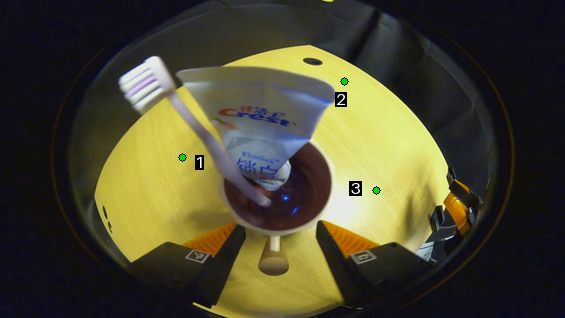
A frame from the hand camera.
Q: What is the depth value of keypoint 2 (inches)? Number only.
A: 10.6
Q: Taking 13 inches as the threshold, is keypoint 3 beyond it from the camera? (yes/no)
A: no
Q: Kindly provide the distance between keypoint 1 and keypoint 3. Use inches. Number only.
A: 12.9
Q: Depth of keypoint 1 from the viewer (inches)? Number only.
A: 7.3
